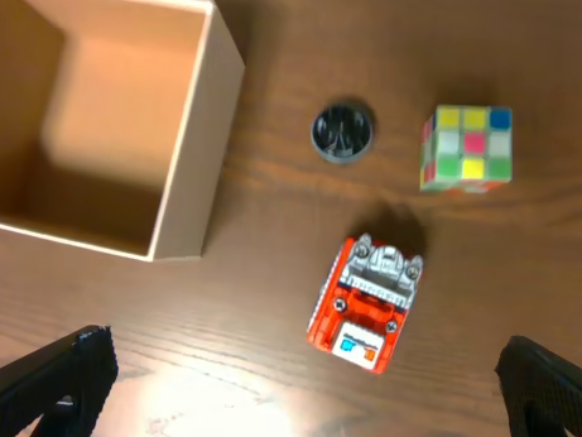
If a tool must reach the colour cube at (467,130) from the side not facing the red toy vehicle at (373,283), is that left or right, from the camera's view?
Answer: right
Using screen coordinates where y increases downward, is the dy needed to move a cursor from the colour cube at (467,130) to the red toy vehicle negative or positive?
Answer: positive
If the image were flipped horizontally, which would be further left, the colour cube at (467,130) or the red toy vehicle?
Answer: the colour cube
In a coordinate system for this image where y increases upward, would the colour cube at (467,130) get a lower y value than the red toy vehicle?
Answer: no
